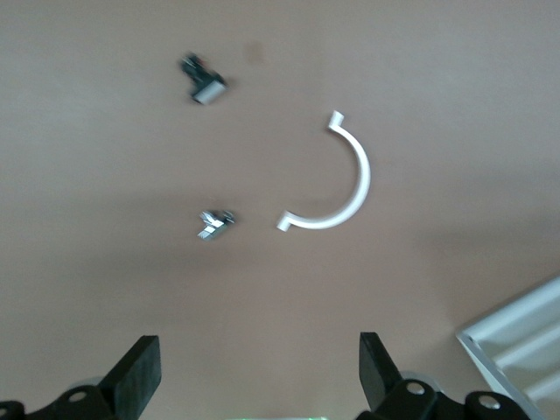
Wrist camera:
1. what is distance of the surface at <448, 186> to the camera
[1] 21 inches [2] 11 inches
[1]
2. The surface at <269, 385>: less than 50 inches from camera?
[1] No [2] Yes
[2]
3. depth from camera for the surface at <203, 402>
[1] 24 inches [2] 39 inches [3] 63 inches [4] 102 inches
[1]
